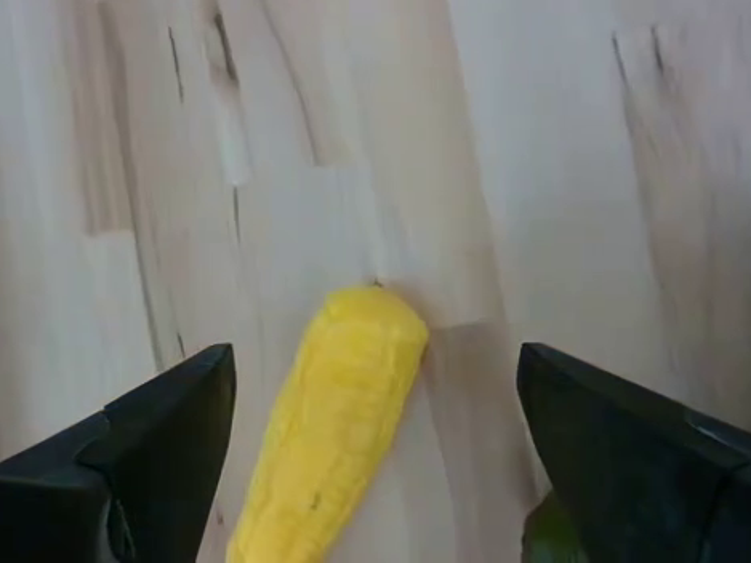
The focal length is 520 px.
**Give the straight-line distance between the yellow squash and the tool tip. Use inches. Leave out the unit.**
1.4

